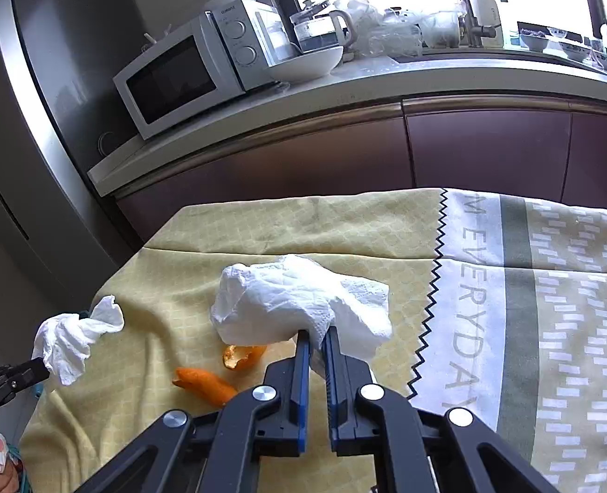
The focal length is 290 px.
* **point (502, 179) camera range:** 43 centimetres
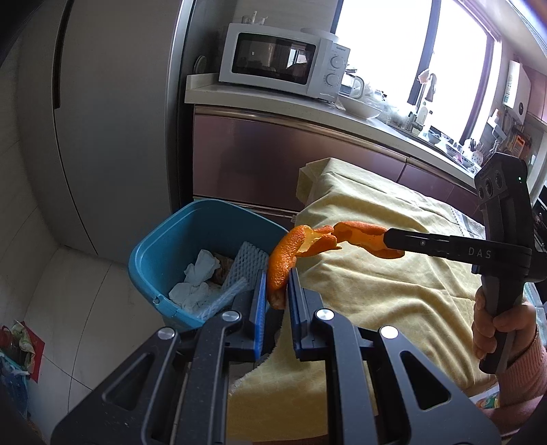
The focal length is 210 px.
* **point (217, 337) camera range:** 7 centimetres
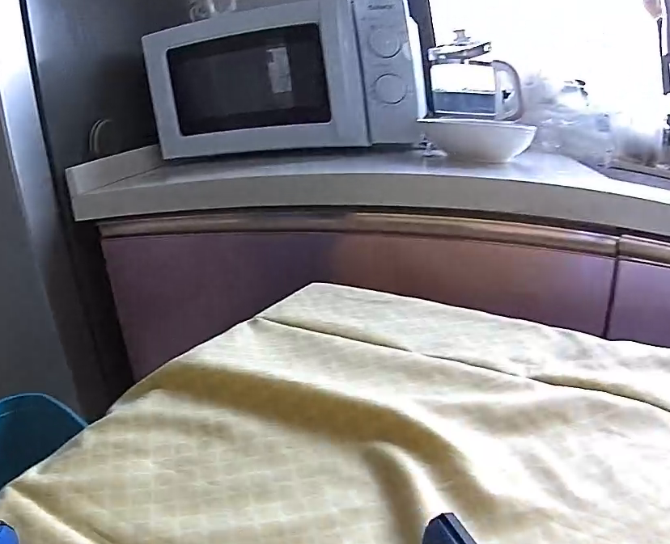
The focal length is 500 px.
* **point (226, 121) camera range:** 82 centimetres
